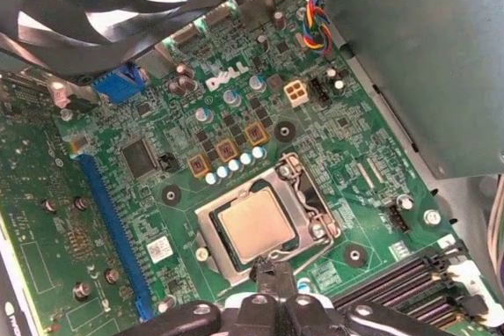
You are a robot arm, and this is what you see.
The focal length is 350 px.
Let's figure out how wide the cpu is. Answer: About 0.033 m
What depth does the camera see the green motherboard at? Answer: About 0.194 m
